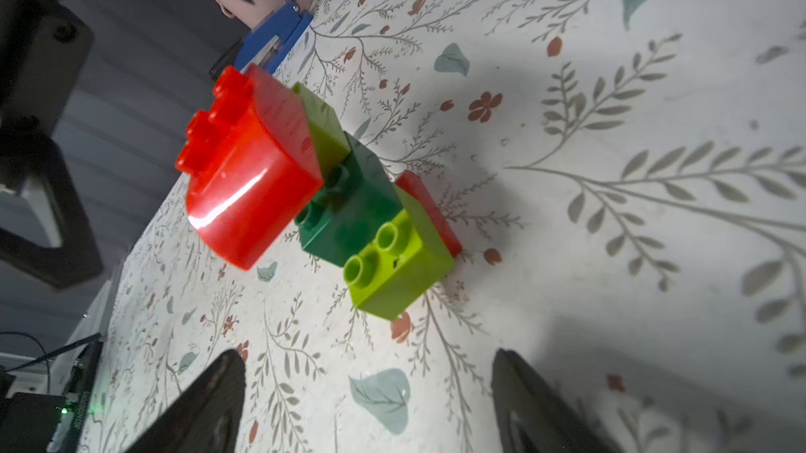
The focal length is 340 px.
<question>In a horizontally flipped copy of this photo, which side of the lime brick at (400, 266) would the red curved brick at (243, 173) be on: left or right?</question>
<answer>right</answer>
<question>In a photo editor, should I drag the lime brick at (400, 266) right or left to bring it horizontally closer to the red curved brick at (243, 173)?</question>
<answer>left</answer>
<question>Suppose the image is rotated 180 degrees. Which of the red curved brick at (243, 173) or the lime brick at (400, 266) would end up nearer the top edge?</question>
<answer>the lime brick</answer>
